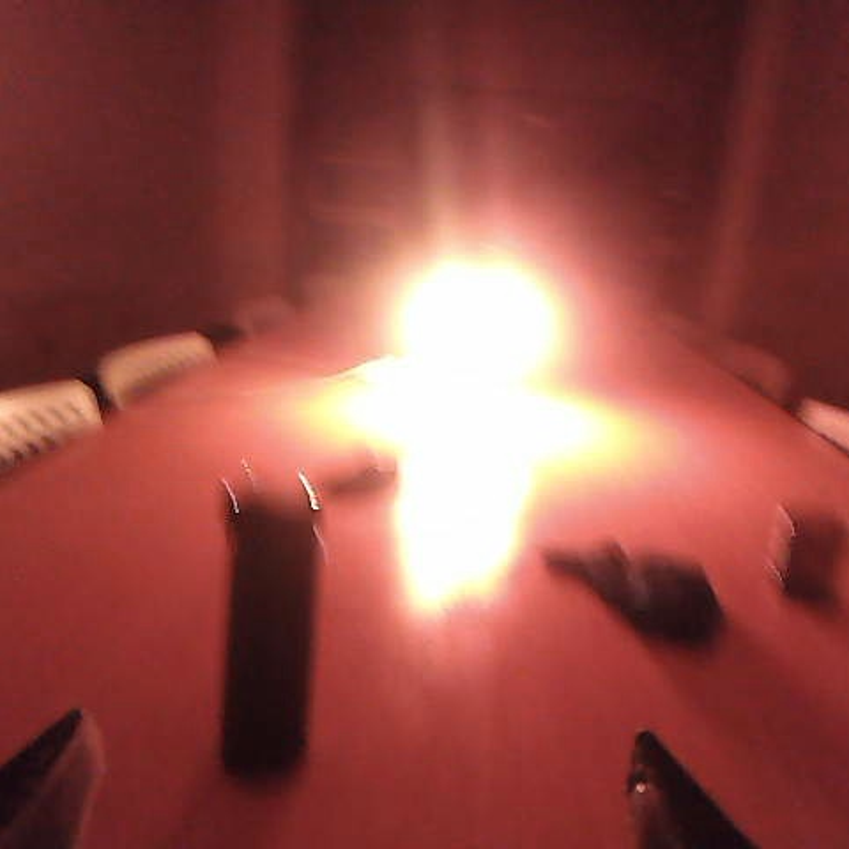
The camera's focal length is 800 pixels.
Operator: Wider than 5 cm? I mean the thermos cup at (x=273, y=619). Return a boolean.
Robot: True
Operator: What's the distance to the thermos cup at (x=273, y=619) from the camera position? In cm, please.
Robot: 56.6 cm
